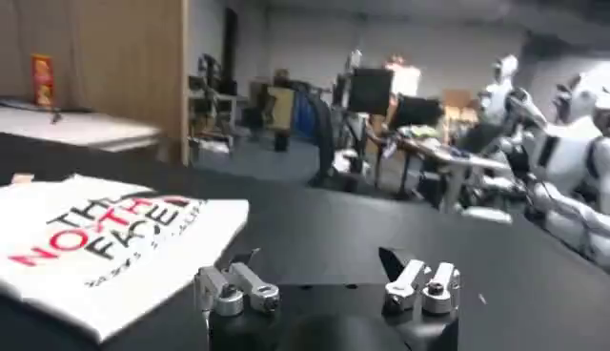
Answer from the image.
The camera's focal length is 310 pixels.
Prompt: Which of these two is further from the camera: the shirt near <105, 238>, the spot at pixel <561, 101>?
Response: the spot at pixel <561, 101>

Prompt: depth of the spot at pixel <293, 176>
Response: 397.7 cm

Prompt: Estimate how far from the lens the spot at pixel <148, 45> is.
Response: 145.8 cm

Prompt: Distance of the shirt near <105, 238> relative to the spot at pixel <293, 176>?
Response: 364.4 cm

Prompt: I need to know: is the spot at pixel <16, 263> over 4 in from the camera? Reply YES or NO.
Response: YES

